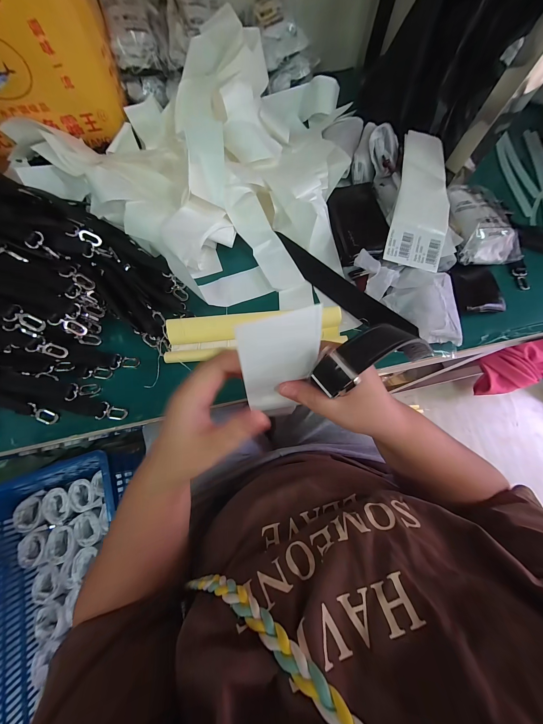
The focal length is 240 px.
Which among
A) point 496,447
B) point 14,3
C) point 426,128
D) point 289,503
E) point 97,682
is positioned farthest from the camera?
point 496,447

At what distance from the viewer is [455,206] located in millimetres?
429

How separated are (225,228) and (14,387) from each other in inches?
16.01

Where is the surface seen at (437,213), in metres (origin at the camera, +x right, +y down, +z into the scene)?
(0.288, -0.257, 0.423)

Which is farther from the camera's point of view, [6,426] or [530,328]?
[530,328]

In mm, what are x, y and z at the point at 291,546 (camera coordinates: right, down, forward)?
(17, 161, 214)

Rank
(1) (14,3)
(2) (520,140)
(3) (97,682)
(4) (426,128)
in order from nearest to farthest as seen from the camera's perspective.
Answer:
(3) (97,682), (1) (14,3), (4) (426,128), (2) (520,140)

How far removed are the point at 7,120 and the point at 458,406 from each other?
1.556 meters

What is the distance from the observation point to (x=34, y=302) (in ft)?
1.105

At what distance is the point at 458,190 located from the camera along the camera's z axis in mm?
446

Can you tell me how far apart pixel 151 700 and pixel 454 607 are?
20.3 centimetres

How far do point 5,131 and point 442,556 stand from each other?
0.846 metres

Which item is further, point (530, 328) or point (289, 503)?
point (530, 328)

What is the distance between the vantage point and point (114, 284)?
0.393m

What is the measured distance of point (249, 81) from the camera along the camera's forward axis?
1.403ft

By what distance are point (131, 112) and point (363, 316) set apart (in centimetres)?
57.7

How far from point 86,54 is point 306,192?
41.6 cm

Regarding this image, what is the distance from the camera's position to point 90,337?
38.8 centimetres

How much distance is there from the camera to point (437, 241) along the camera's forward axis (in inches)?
16.35

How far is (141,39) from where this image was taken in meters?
0.444

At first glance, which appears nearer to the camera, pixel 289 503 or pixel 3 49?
pixel 289 503

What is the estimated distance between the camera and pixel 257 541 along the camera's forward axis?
0.245 metres

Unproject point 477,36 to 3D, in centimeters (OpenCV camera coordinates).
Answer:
(39.3, -62.2, 46.7)
